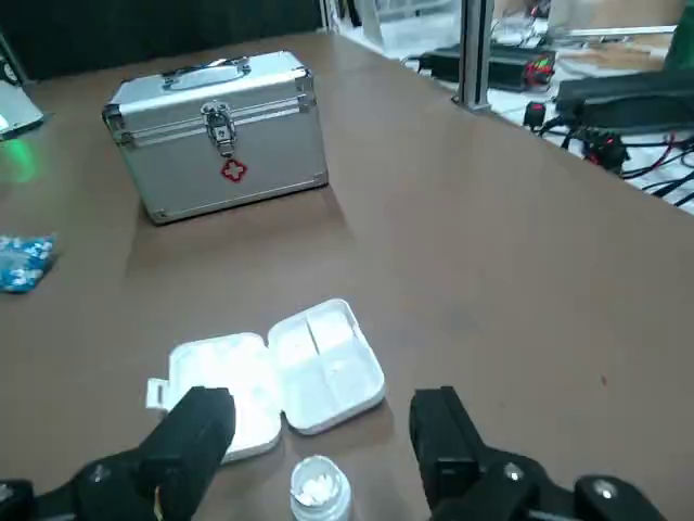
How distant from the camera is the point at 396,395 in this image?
1.039ft

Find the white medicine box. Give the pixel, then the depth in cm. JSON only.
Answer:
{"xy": [277, 378], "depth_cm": 32.5}

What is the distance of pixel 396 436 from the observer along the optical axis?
29.0cm

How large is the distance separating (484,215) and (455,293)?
0.144 meters

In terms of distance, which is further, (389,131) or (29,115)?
(29,115)

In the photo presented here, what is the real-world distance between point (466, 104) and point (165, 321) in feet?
2.140

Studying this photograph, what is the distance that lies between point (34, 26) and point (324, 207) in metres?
1.597

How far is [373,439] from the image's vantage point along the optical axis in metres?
0.291

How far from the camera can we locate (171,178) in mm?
529

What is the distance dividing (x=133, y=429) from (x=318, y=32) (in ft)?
5.739

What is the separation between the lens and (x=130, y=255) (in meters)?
0.518

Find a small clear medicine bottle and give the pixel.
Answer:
[320, 490]

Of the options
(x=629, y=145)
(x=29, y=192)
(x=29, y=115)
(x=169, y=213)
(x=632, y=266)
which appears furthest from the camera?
(x=29, y=115)

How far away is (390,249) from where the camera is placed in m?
0.465

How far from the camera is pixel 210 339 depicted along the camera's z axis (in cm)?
35.4

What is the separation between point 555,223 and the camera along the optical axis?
0.468 m

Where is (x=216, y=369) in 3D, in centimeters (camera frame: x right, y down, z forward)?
(-10.7, 8.4, 33.5)

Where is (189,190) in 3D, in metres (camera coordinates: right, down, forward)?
(-0.210, -0.097, 0.544)
